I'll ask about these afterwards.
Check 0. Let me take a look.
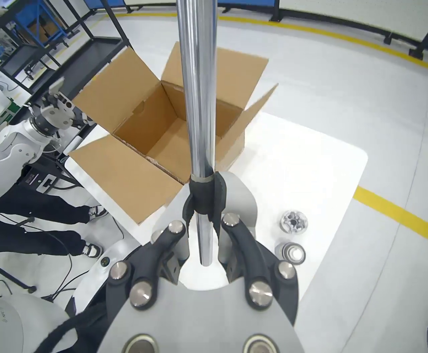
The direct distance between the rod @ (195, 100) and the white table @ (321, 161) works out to 0.508 m.
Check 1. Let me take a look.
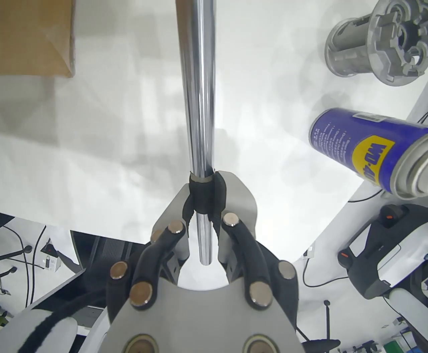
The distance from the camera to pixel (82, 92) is 0.146 m.
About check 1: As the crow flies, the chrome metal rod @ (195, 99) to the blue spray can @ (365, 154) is 0.119 m.
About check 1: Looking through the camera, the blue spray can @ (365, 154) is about 0.104 m away.
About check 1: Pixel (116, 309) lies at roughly 0.057 m from the camera.
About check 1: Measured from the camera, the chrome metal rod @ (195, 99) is 0.079 m away.
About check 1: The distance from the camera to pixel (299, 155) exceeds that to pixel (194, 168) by 0.073 m.
